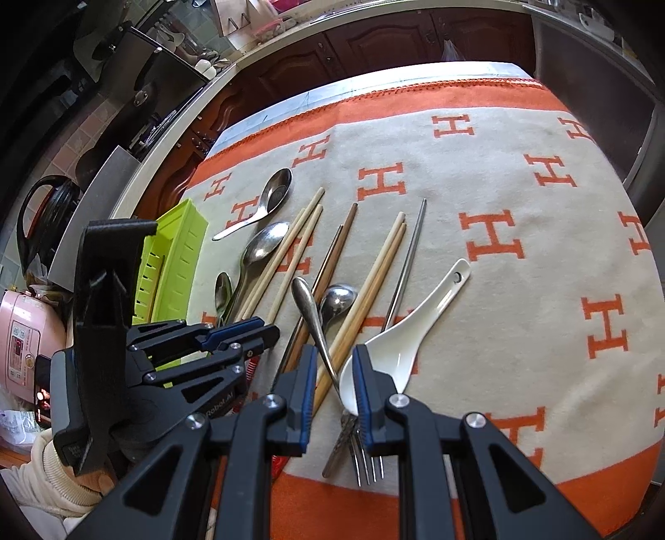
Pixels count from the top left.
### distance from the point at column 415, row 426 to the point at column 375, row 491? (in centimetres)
11.2 cm

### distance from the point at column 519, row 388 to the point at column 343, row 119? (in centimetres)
35.2 cm

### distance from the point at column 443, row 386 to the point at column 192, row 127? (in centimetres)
79.3 cm

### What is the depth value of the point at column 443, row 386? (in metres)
0.141 m

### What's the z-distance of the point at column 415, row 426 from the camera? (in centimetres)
6.6 cm

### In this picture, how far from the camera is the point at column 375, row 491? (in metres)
0.126 m

